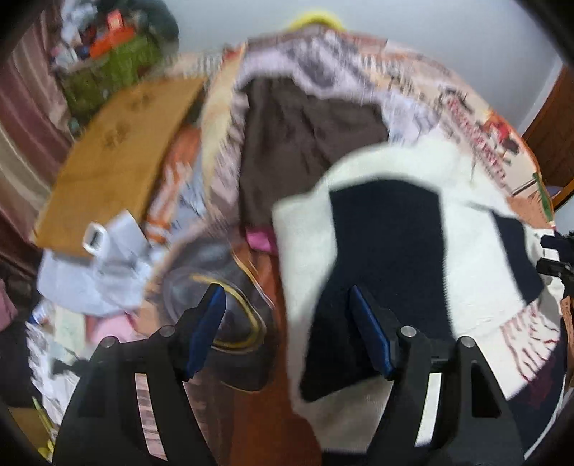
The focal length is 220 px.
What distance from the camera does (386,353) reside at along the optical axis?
2.53 inches

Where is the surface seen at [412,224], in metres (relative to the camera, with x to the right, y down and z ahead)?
(0.091, -0.005, 0.144)

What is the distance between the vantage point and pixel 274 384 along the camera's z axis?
0.160 meters

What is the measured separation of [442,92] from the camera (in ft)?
1.286

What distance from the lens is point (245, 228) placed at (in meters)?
0.206

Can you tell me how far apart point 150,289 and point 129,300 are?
8.9cm

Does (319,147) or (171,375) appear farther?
(319,147)

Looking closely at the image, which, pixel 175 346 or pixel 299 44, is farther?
pixel 299 44

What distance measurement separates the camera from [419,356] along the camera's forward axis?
0.056 metres

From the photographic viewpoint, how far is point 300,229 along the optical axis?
0.546ft

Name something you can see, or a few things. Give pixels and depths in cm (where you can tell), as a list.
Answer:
- printed bedspread [477, 118]
- cream-and-navy sweater [395, 251]: 13.5 cm

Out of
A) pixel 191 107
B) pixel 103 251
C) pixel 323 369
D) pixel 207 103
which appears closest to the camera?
pixel 323 369

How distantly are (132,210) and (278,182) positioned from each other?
232mm

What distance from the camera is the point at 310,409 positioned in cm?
10.6

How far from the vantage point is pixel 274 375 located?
0.165 m

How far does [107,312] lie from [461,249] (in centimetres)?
49.0

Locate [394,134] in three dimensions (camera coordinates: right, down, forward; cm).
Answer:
(15.2, -13.9, 26.7)

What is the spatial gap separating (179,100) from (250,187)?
0.383m
